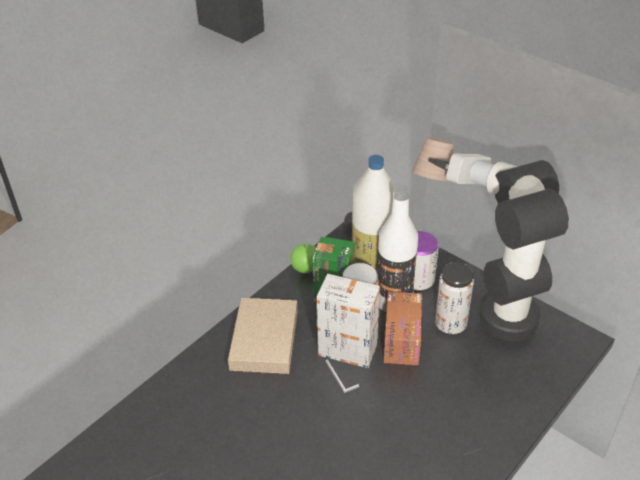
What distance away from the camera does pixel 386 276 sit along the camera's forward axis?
1630mm

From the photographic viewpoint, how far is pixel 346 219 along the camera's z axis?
1870 mm

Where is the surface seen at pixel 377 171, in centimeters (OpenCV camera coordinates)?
(11.0, -13.1, 157.2)

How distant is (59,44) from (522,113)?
294.5 cm

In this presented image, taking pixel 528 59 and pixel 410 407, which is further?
pixel 528 59

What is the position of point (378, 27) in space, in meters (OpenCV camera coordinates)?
(0.299, -1.085, 4.185)

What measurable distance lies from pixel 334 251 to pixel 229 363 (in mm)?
304

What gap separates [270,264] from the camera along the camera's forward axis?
9.582 feet

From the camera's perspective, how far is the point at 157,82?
3.83 m

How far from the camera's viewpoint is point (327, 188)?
10.602 feet

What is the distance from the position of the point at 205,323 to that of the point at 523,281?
4.643 feet

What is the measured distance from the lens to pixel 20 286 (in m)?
2.86

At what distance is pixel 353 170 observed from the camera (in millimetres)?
3314

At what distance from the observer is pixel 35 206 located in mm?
3181

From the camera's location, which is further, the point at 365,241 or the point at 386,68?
the point at 386,68

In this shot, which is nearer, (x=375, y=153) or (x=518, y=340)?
(x=518, y=340)

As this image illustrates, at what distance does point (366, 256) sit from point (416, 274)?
11.3 cm
